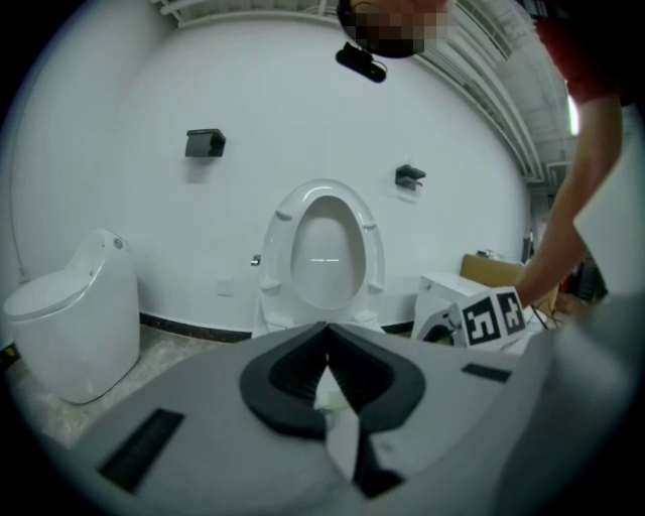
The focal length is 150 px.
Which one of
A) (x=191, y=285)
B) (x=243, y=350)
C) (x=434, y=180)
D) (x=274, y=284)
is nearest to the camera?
(x=243, y=350)

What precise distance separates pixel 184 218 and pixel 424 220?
144.9 centimetres

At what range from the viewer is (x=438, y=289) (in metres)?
0.65

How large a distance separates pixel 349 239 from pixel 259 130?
728 mm

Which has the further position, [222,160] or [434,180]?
[434,180]

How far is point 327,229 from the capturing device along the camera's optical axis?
462 mm

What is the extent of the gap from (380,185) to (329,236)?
58.2 cm

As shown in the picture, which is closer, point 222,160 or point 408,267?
point 222,160

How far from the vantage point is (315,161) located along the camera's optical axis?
705 mm

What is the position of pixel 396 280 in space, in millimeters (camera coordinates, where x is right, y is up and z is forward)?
(483, -169, 949)

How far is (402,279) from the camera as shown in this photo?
96.0 cm

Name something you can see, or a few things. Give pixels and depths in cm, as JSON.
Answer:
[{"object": "raised seat", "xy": [324, 248], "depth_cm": 45.9}]

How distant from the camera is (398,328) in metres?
1.01

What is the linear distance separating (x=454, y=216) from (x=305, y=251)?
4.214ft

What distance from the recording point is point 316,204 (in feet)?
1.38

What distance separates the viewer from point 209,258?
67.1 cm

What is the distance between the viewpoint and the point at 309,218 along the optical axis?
0.44 meters

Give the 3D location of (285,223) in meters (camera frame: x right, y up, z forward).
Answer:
(-0.100, 0.084, 0.383)
